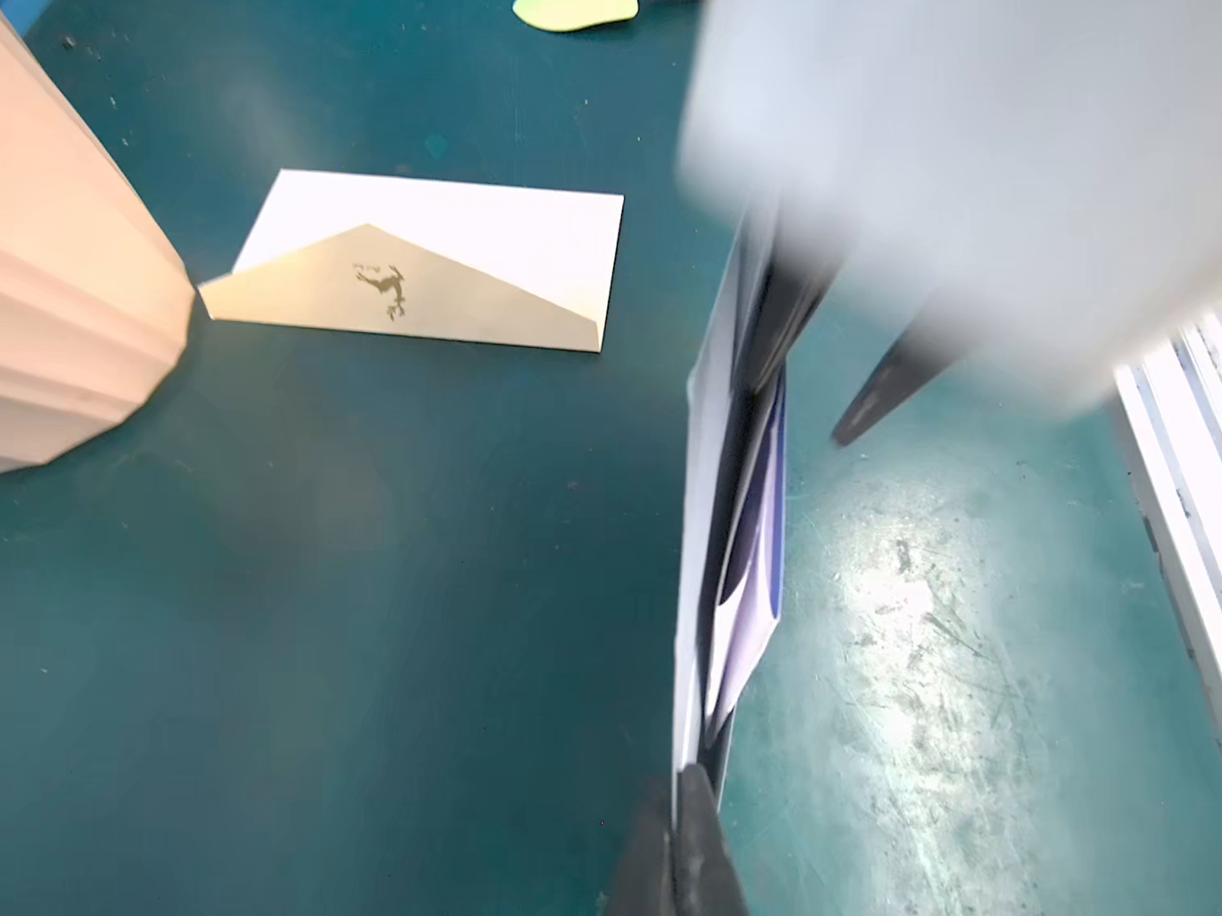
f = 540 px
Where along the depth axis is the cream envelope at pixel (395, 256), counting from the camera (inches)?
11.4
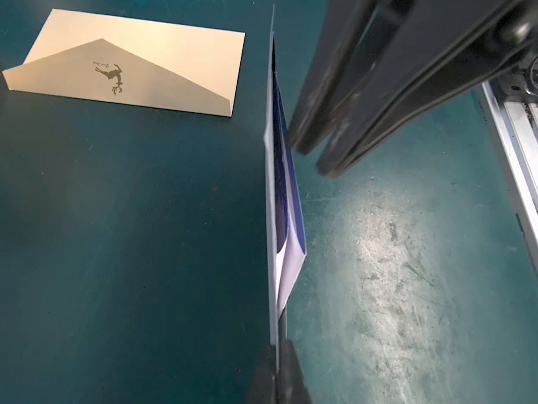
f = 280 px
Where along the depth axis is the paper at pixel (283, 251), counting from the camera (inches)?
4.7
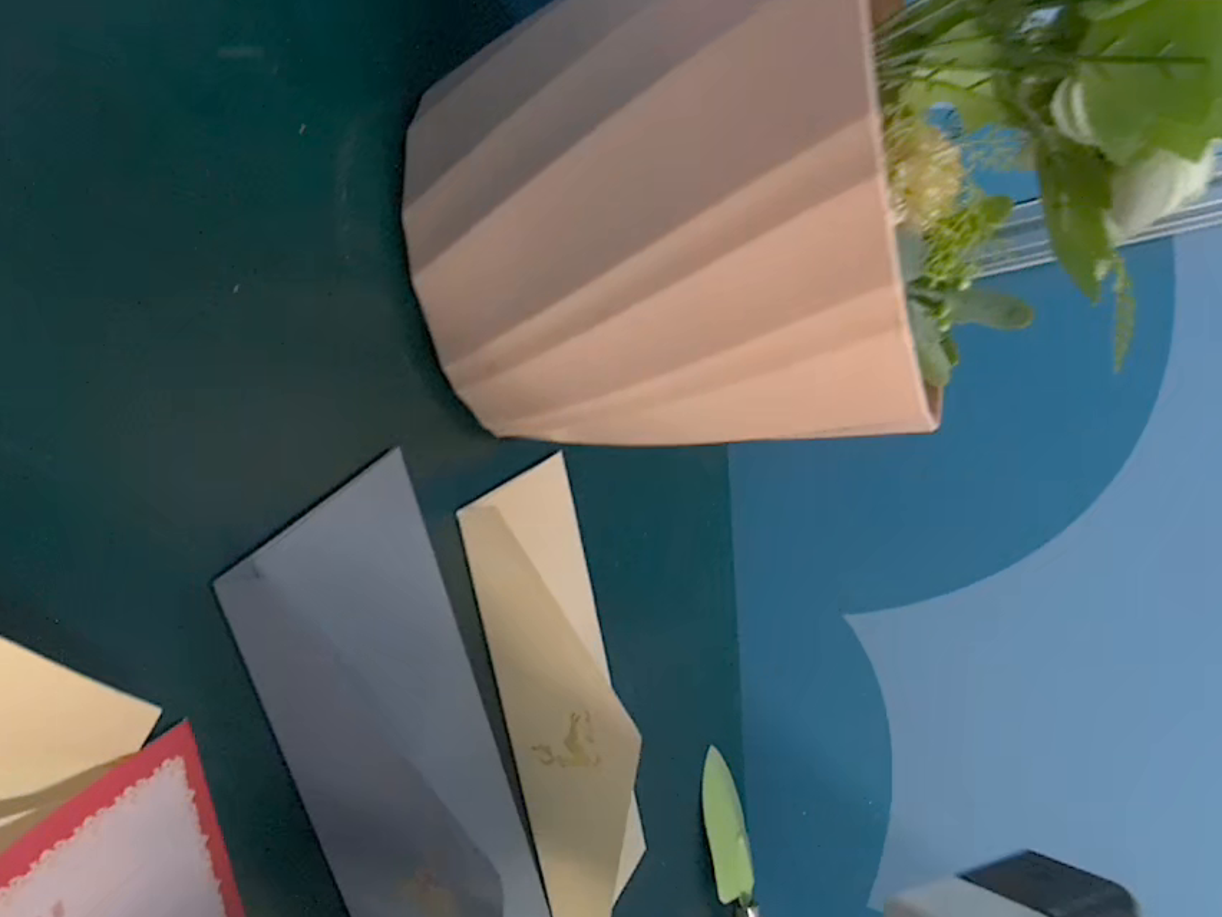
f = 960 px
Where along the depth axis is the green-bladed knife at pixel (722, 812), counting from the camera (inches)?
25.6
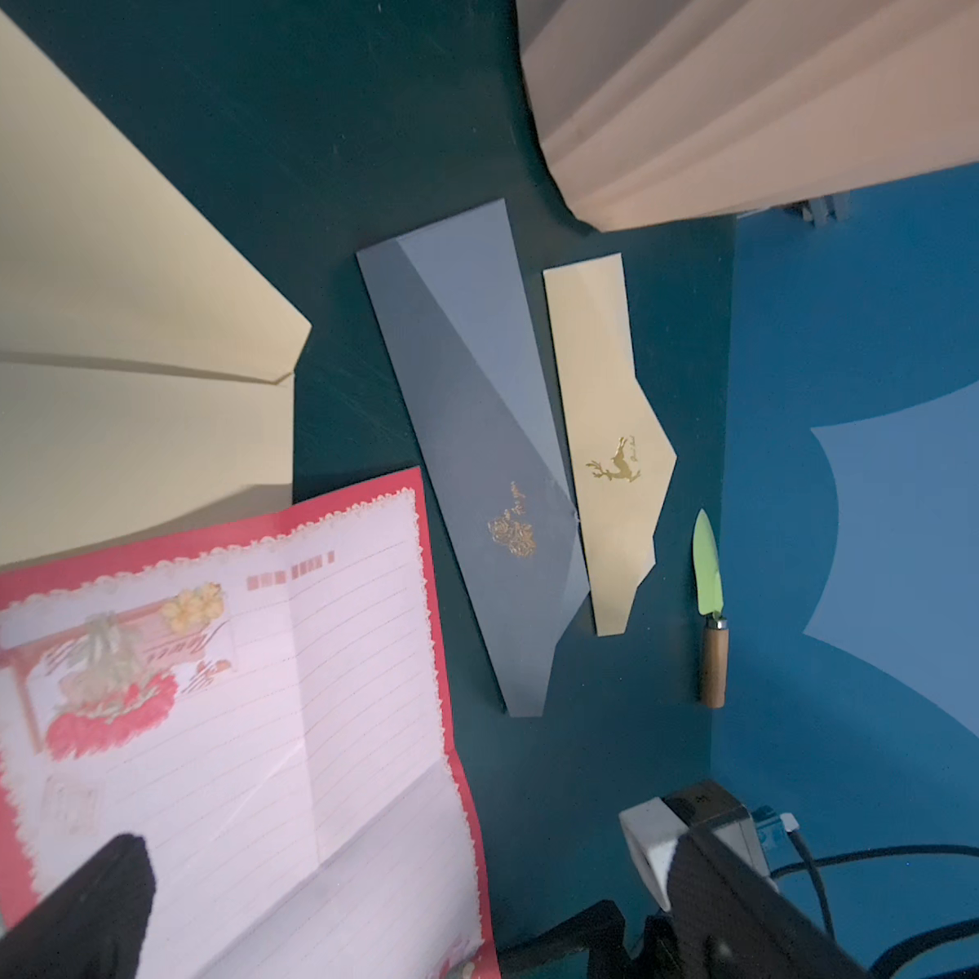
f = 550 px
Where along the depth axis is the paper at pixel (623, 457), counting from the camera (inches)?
12.5
